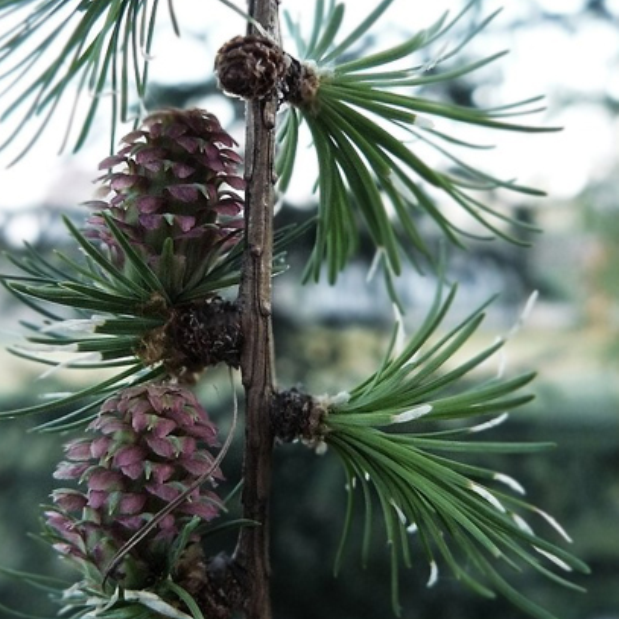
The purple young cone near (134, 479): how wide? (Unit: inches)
0.7 inches
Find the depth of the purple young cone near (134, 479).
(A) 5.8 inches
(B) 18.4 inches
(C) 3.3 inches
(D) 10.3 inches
(A) 5.8 inches
